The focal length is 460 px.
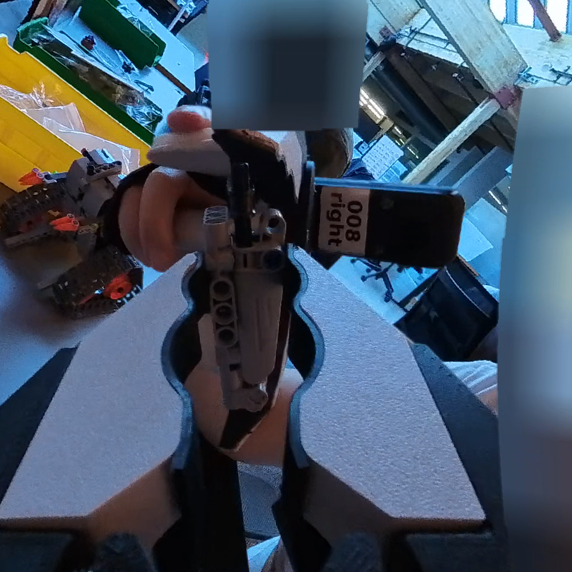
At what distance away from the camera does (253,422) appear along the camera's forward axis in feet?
0.53

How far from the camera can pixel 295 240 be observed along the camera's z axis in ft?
0.79

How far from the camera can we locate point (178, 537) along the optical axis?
37.5cm

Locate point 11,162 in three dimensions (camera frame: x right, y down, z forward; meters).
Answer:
(-0.344, -0.155, 0.553)

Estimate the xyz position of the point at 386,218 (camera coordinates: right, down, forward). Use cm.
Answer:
(5.5, -3.8, 26.6)

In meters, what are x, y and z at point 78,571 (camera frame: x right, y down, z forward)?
(-0.028, 0.039, 0.060)

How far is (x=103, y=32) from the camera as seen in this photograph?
154.6cm

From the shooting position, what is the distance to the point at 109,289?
0.54 m

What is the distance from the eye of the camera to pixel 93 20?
5.009ft

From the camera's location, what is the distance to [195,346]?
0.10 metres

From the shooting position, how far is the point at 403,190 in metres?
0.26

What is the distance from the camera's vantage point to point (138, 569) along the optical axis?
5.5 centimetres

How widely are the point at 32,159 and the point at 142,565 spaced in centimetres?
61.2
